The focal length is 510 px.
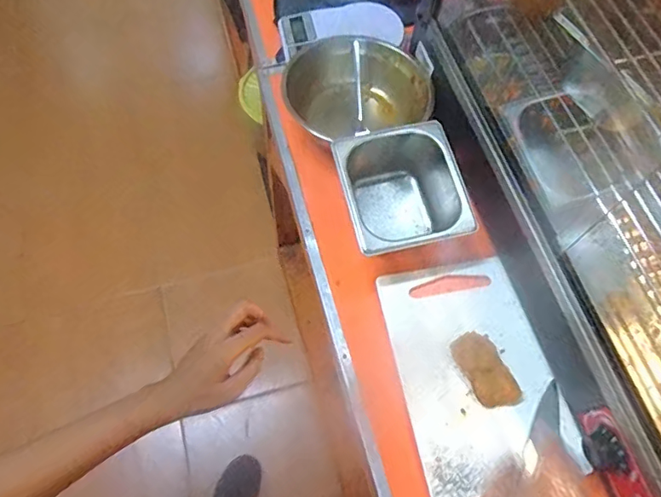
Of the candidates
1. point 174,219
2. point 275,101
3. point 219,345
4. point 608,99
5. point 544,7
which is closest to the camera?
point 219,345

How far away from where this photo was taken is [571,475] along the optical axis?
52.0 cm

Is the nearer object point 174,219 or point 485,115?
point 485,115

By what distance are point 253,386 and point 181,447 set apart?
25.7 centimetres

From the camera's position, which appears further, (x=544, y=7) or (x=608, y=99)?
(x=544, y=7)

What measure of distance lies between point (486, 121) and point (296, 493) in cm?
112.5

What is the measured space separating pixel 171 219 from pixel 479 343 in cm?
169.4

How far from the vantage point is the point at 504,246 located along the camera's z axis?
0.758m

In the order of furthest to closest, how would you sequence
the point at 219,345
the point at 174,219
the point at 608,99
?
the point at 174,219, the point at 608,99, the point at 219,345

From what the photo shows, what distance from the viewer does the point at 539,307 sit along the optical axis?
72.6cm

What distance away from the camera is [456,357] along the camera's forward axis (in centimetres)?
67.0

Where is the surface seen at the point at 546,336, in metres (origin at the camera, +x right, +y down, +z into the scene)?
(0.301, 0.122, 0.714)

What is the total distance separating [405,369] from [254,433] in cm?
91.7

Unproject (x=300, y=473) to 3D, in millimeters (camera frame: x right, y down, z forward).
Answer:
(-84, 624, 1416)

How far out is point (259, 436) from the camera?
146.2 centimetres

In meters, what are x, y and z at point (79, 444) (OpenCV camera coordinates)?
(-0.238, 0.186, 0.480)

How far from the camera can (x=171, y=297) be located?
1.649 m

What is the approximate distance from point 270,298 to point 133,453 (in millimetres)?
582

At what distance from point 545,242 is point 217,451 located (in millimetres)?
1135

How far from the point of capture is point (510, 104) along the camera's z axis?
731 mm

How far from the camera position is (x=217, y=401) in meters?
0.534

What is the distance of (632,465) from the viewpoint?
565 millimetres

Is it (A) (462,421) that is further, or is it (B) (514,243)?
(B) (514,243)
